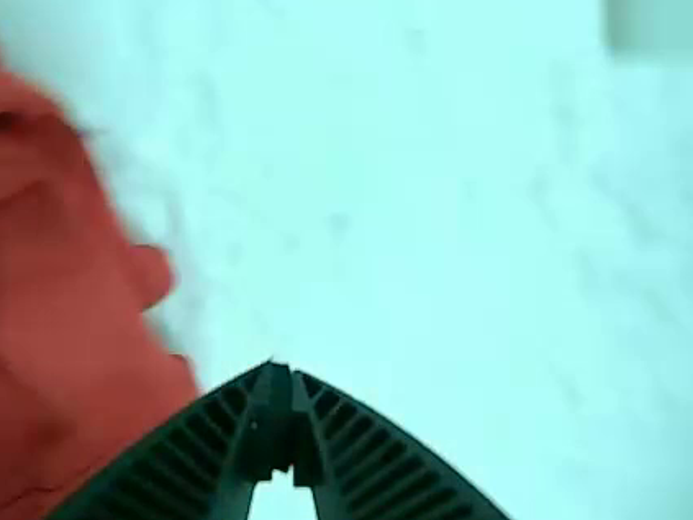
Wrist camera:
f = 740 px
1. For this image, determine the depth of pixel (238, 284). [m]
From the lens, pixel (238, 284) is about 0.228 meters away.
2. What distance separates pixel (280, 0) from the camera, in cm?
From the lens, pixel (280, 0) is about 20.5 centimeters away.
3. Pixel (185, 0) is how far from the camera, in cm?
Looking through the camera, pixel (185, 0) is about 20.5 centimeters away.
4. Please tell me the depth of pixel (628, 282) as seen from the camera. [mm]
Pixel (628, 282) lies at roughly 229 millimeters from the camera.
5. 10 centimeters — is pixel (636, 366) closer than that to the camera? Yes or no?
no
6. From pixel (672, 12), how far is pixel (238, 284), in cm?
The straight-line distance between pixel (672, 12) and pixel (238, 284) is 14.4 centimeters.
